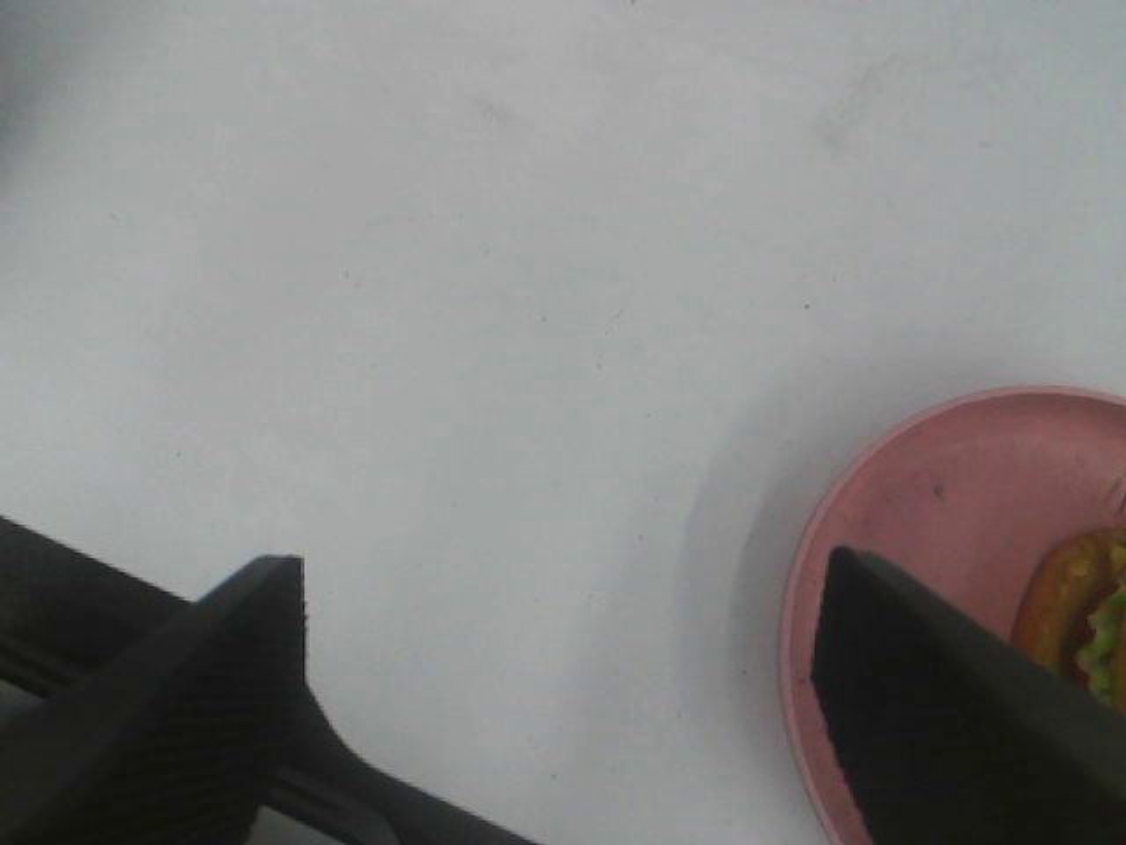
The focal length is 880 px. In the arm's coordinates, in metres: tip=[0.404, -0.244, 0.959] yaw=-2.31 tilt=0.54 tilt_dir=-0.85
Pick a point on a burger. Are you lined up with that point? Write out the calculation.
Burger: pixel (1089, 615)
Going straight down, the gripper lands at: (513, 573)
Gap right in the image ≈ 0.181 m
Gap up in the image ≈ -0.011 m
Image right, in the arm's axes = (cos(yaw), sin(yaw)) = (cos(-2.31), sin(-2.31)) = (-0.674, -0.739)
Image up, in the arm's axes = (-sin(yaw), cos(yaw)) = (0.739, -0.674)
Move = gap right × image right + gap up × image up = 0.181 × (-0.674, -0.739) + (-0.011) × (0.739, -0.674) = (-0.130, -0.126) m
Goal = tip + move = (0.404, -0.244) + (-0.130, -0.126) = (0.274, -0.370) m
Distance to move = √((-0.130)² + (-0.126)²) = 0.181 m
Lined up (within 0.02 m)? 0.181 ≥ 0.02, so no
